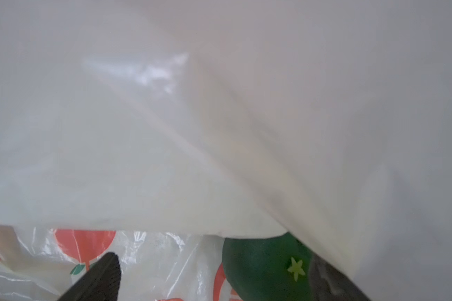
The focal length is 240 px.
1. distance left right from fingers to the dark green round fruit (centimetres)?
2.9 cm to the right
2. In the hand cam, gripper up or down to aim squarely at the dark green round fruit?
down
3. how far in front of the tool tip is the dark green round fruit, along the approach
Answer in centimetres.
2.1 cm
